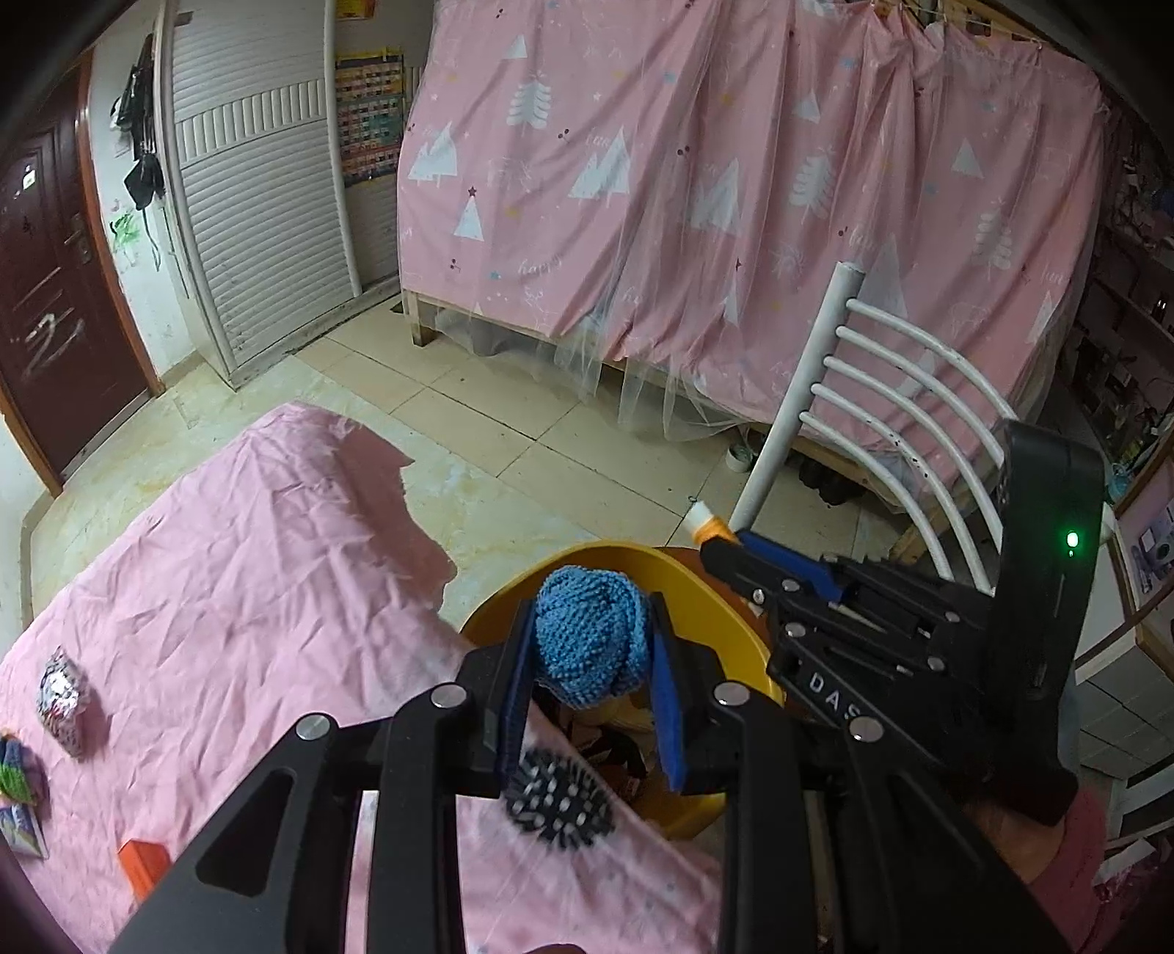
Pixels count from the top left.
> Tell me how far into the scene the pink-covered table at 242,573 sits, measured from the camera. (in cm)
I'd estimate 18.9cm.
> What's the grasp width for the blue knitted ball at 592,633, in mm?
I'd say 27mm.
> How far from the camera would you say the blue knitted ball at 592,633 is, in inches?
Roughly 3.9in.
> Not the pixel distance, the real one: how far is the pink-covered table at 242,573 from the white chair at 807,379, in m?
I'd say 0.521m.
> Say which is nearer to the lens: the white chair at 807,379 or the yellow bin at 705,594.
The yellow bin, I think.
